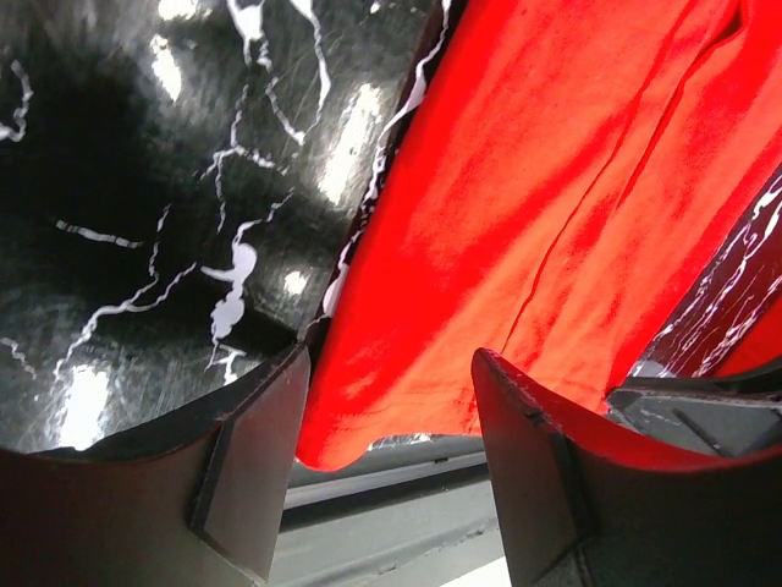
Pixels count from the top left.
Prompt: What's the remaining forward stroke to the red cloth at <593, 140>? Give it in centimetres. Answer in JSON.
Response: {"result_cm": 6.4}

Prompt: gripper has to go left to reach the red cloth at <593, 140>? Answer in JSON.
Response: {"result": false}

